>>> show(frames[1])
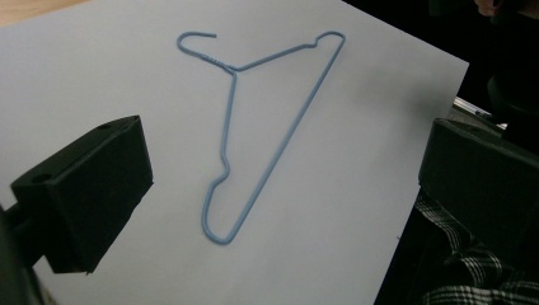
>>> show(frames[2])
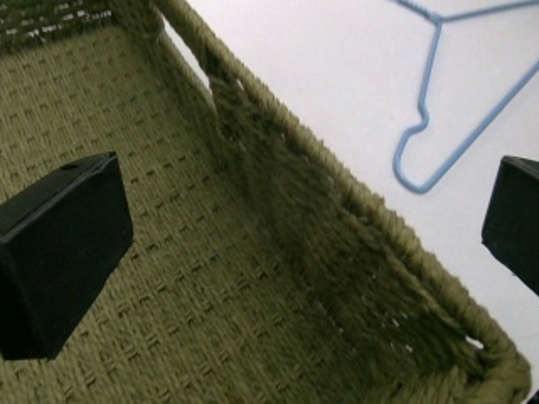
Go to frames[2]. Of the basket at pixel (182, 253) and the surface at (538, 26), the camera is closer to the basket at pixel (182, 253).
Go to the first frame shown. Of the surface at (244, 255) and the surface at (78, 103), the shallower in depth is the surface at (244, 255).
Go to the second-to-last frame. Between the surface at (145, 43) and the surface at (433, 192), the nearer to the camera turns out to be the surface at (433, 192).
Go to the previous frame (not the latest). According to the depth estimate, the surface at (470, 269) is 24.8 cm from the camera.
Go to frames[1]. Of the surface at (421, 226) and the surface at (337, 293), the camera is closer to the surface at (337, 293).
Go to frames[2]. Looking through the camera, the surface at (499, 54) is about 34.4 cm away.
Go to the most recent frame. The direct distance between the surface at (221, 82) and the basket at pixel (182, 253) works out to 10.7 cm.
